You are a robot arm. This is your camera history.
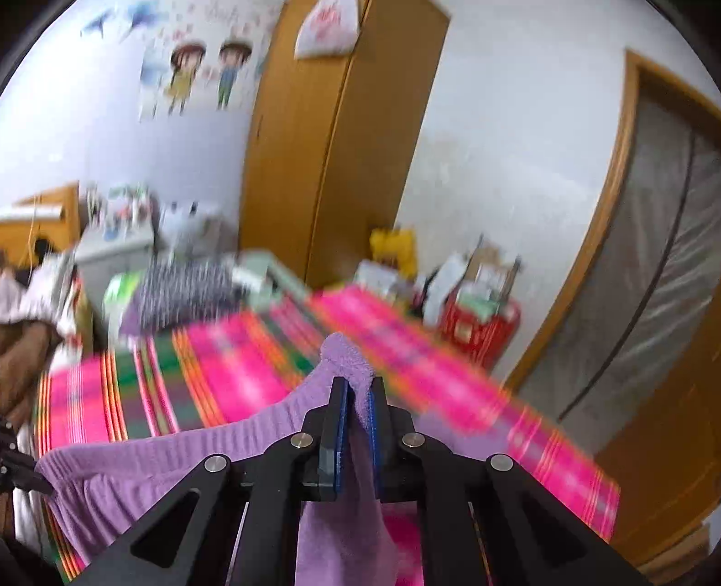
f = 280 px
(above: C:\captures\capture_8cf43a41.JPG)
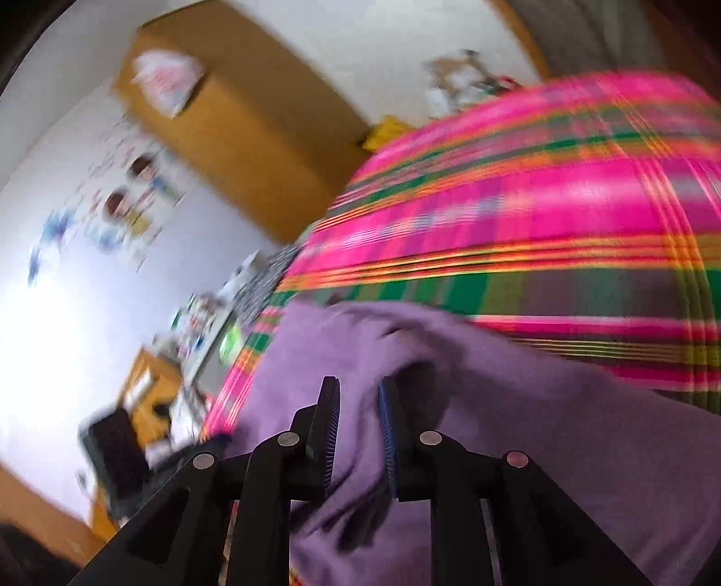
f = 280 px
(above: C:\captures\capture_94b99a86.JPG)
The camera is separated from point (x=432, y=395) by 0.128 m.
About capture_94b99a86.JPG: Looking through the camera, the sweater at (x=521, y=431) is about 0.098 m away.
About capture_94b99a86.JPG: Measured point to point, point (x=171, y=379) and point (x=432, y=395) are 1.603 m apart.
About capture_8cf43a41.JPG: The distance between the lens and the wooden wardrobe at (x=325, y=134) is 0.995 m.
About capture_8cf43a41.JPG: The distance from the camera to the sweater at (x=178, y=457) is 0.197 m.
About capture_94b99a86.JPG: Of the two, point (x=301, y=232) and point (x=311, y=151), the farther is point (x=301, y=232).
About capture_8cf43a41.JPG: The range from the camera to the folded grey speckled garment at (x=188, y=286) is 0.609 m.
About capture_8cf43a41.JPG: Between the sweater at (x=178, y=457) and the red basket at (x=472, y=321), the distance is 1.048 m.
